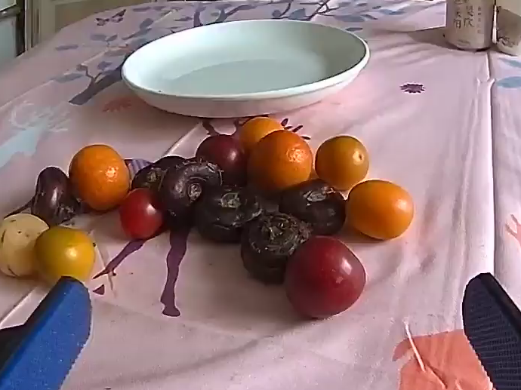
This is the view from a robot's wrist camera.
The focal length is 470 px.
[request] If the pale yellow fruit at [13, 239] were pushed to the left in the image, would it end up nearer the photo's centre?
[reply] No
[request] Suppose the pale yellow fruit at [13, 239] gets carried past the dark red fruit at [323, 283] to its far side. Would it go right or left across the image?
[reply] Right
